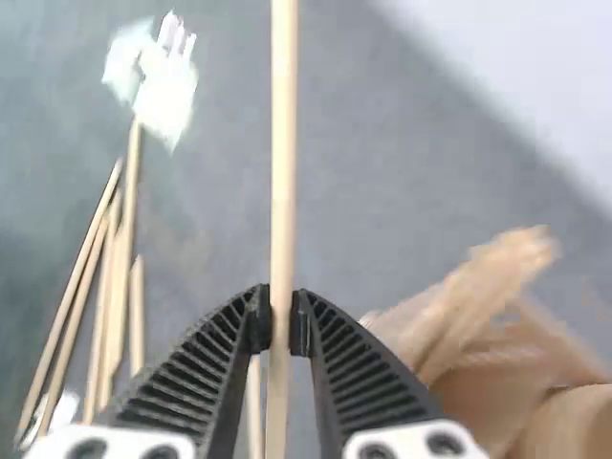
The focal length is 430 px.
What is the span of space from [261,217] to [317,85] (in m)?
0.148

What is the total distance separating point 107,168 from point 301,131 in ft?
0.553

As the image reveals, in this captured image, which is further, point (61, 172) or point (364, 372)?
point (61, 172)

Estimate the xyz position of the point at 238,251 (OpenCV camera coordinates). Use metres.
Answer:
(-0.062, 0.017, 0.352)

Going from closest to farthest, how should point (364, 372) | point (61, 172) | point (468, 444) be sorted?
point (468, 444), point (364, 372), point (61, 172)

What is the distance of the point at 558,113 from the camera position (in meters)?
0.416

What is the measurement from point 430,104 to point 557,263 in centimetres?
19.4

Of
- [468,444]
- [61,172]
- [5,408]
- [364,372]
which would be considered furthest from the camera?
[61,172]

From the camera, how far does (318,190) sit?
382 mm

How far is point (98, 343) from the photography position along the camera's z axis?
0.311 metres

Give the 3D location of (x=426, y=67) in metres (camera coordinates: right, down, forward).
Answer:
(0.116, -0.170, 0.453)

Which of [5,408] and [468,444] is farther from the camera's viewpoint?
[5,408]

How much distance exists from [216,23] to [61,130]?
0.175 m

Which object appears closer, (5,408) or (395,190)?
(5,408)

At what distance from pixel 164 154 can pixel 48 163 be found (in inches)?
3.52

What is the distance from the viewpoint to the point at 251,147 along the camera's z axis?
15.10 inches

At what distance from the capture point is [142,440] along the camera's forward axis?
0.239 feet

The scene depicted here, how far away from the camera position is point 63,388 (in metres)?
0.297

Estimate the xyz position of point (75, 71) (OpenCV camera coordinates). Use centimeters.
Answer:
(-20.9, -13.8, 37.7)

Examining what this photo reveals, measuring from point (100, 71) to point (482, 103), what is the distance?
369mm

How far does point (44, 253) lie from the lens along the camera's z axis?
0.325 metres

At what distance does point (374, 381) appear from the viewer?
0.093 meters

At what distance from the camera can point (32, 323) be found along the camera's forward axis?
308mm
